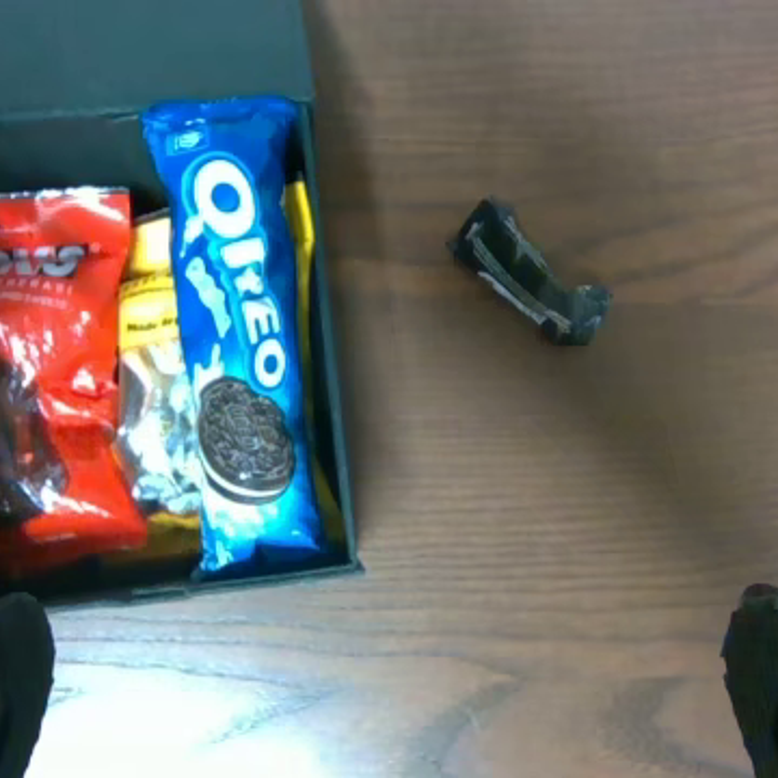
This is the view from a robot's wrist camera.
how far is the small blue packet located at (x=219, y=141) in front of gripper along the direction its pointing
Give it in centimeters. Roughly is fine. Digits only. Answer: 20
Tell me the horizontal and vertical moves to align the end effector with the small blue packet. Give it in centimeters. Roughly is fine. Digits only. Use signs: + is left and up. Answer: 6, 5
